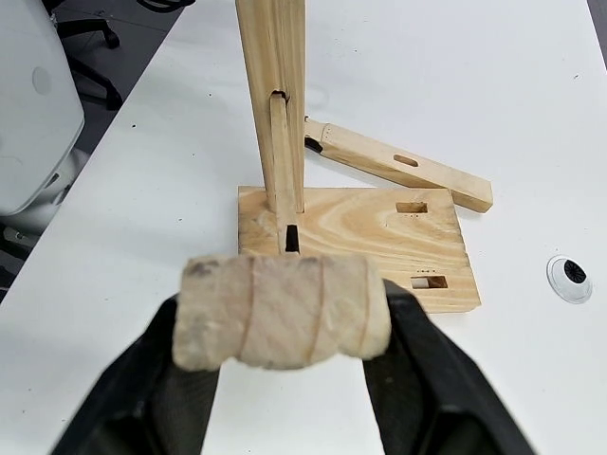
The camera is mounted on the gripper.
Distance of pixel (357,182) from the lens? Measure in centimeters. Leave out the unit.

32.2

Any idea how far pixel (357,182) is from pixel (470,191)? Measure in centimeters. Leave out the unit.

12.7

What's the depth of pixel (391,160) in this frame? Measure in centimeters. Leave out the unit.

31.6

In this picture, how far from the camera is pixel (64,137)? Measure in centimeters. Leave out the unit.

27.4

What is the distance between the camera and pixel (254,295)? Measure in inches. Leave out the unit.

2.5

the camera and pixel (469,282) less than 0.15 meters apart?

no

